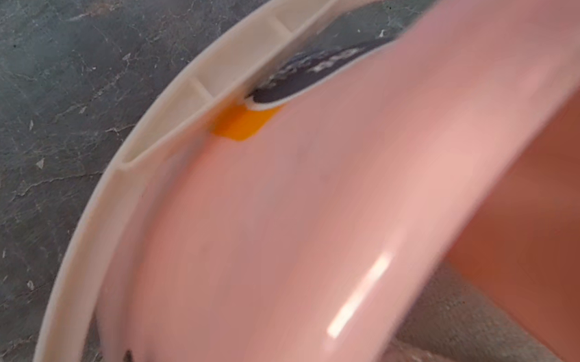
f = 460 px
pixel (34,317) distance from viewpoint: 9.2 inches
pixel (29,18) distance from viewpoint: 10.6 inches
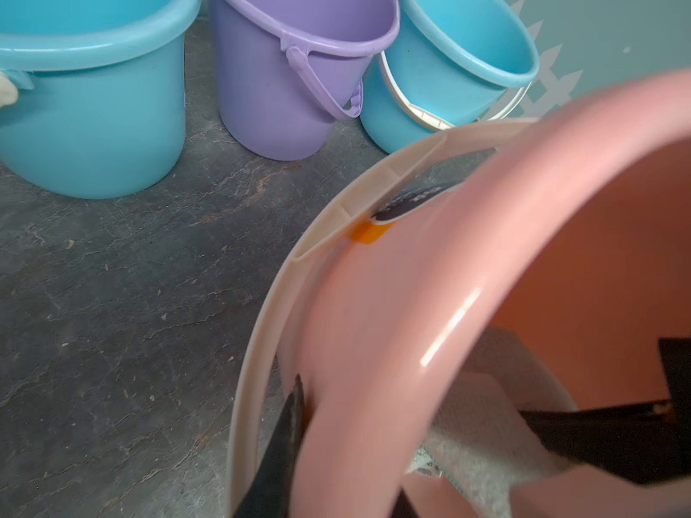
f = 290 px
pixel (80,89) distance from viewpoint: 6.6 inches
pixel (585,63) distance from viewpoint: 21.2 inches
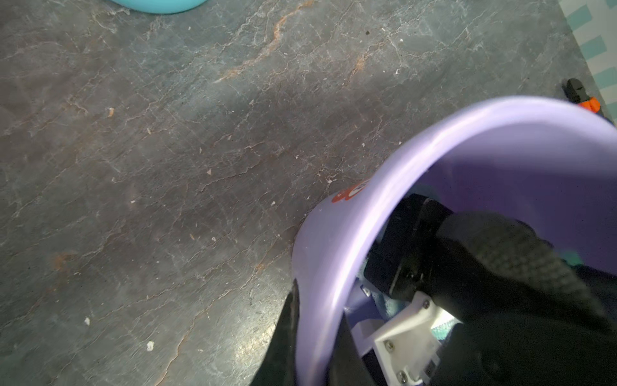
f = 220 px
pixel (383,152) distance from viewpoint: 11.2 inches
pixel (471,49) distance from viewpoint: 13.2 inches
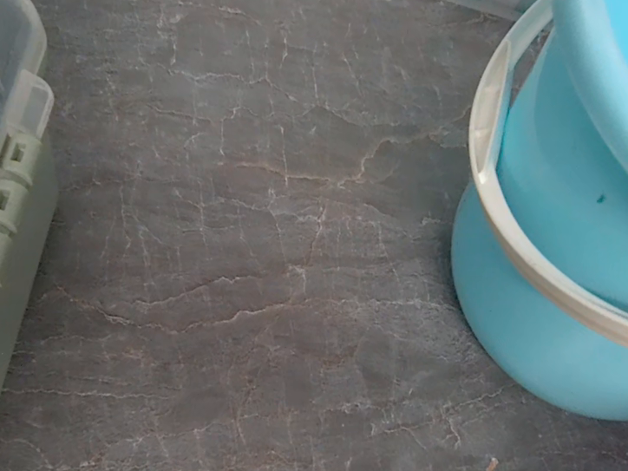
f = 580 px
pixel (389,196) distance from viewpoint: 15.2 inches
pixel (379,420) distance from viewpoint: 12.3 inches
